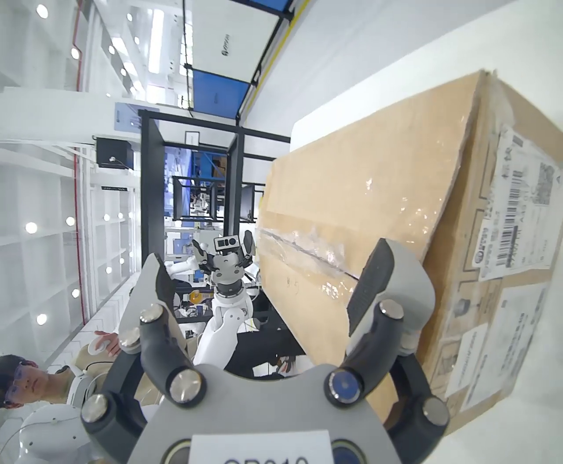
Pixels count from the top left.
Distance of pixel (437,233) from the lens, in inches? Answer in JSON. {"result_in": 4.4}
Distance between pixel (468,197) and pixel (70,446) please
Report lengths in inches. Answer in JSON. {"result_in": 25.6}
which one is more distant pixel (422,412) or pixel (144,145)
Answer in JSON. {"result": "pixel (144,145)"}
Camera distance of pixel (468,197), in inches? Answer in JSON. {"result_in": 3.9}
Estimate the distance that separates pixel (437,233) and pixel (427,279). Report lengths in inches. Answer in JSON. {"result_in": 2.0}
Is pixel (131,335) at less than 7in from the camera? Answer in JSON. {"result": true}
